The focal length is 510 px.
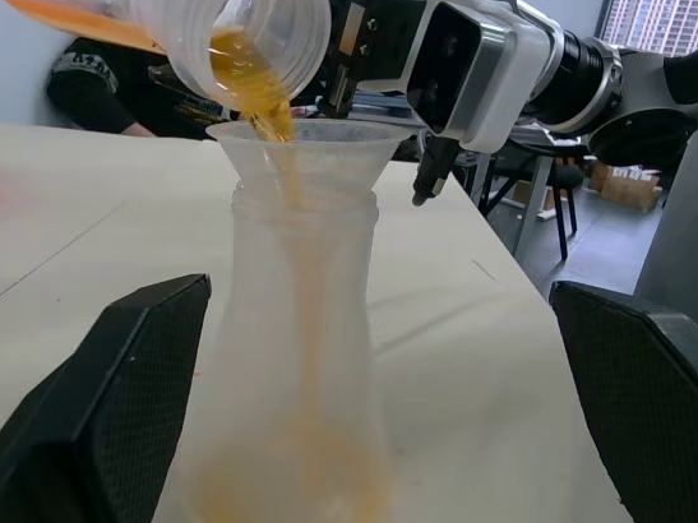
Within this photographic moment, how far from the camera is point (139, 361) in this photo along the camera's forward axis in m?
0.07

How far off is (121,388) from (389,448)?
18.0 cm

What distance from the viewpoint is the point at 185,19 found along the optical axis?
0.425 ft

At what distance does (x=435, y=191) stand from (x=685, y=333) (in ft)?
0.52

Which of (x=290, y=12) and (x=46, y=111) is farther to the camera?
(x=46, y=111)

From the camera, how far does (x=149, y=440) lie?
0.229 ft

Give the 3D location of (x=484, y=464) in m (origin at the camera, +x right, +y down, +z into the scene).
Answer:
(0.060, 0.091, 0.221)

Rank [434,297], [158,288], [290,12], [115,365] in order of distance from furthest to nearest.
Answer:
1. [434,297]
2. [290,12]
3. [158,288]
4. [115,365]

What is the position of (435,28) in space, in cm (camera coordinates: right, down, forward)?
(3.2, -8.6, 18.5)

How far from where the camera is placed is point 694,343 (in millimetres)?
67

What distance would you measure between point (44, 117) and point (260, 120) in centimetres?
91.4

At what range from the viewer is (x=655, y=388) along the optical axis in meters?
0.07

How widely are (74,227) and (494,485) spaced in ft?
1.24

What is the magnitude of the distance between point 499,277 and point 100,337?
1.257 ft

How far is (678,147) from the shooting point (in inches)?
12.55

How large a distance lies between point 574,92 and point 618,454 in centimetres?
26.6

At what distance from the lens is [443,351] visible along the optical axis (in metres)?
0.30

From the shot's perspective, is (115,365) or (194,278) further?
(194,278)

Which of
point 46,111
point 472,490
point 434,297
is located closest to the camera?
point 472,490

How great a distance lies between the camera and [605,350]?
8.2 centimetres

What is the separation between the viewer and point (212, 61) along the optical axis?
0.14 m

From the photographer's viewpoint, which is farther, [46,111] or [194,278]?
[46,111]

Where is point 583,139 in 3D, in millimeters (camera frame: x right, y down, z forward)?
(154, -80, 327)
